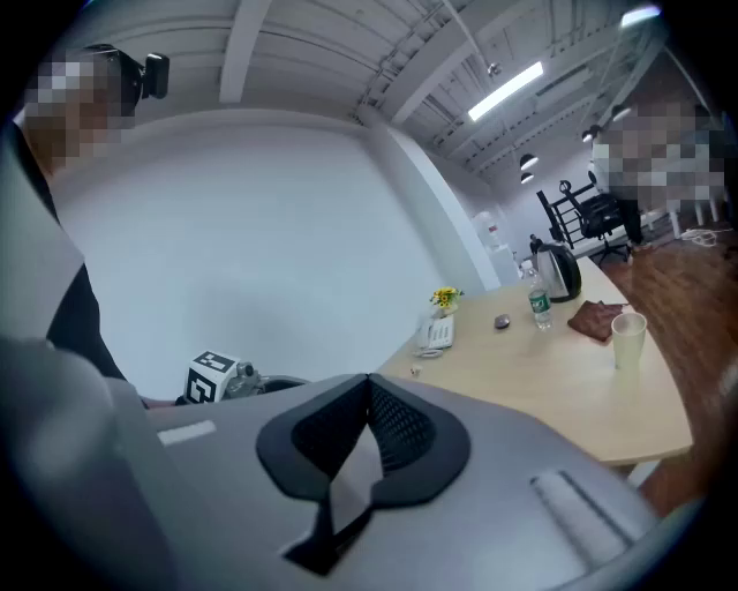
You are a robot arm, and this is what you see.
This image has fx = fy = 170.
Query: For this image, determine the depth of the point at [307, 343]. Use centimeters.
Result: approx. 73.9 centimeters
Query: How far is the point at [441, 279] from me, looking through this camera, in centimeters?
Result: approx. 141.3 centimeters
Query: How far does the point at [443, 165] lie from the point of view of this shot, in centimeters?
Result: approx. 268.8 centimeters
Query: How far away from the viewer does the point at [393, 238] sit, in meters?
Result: approx. 1.235 meters
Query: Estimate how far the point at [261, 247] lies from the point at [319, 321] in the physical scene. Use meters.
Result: approx. 0.452 meters
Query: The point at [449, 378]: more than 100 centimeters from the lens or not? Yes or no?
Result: no
